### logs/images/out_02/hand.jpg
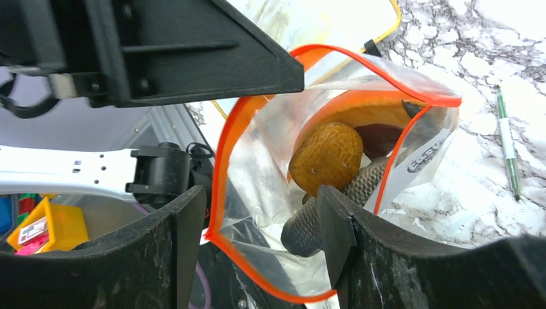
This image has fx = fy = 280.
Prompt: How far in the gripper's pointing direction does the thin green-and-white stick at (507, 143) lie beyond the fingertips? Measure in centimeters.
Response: 12.1 centimeters

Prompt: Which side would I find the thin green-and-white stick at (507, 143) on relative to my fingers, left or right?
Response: right

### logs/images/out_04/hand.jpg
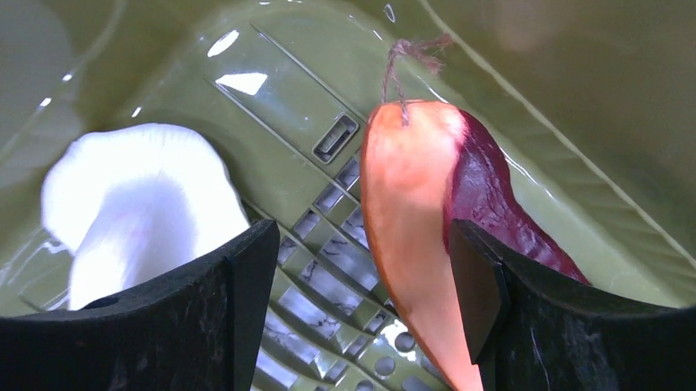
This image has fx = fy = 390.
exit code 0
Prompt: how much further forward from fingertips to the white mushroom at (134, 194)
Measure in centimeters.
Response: 1.2 centimeters

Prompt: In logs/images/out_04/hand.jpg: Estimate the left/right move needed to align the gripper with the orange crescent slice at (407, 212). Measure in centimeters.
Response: 1.7 centimeters to the right

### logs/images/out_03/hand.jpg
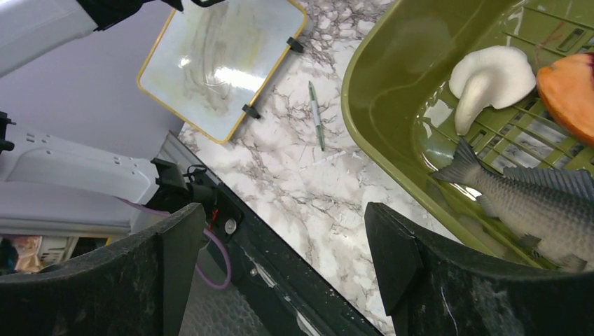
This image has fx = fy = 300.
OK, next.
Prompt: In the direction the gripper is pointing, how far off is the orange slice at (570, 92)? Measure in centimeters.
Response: 13.8 centimeters

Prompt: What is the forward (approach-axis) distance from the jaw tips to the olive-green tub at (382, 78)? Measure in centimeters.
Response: 18.6 centimeters

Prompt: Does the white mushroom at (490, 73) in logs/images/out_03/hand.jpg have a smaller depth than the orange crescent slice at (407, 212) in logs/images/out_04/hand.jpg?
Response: nope

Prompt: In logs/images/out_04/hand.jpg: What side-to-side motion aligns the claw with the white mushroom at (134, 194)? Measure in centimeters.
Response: 9.1 centimeters to the left

